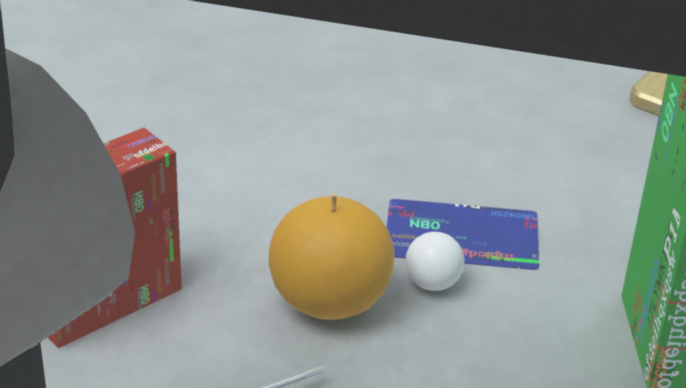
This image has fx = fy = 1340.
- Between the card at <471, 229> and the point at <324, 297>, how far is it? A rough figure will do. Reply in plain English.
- Straight-line distance, the point at <324, 297> to the card at <471, 229>: 131 millimeters.
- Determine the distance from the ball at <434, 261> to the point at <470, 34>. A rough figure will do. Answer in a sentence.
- The actual distance between the ball at <434, 261> and the point at <470, 34> is close to 355 millimeters.
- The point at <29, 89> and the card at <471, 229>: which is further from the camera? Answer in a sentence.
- Of the point at <29, 89> and the card at <471, 229>, the one with the larger depth is the card at <471, 229>.
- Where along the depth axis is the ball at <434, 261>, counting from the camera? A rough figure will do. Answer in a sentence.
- Measured from the camera, the ball at <434, 261> is 697 millimeters away.
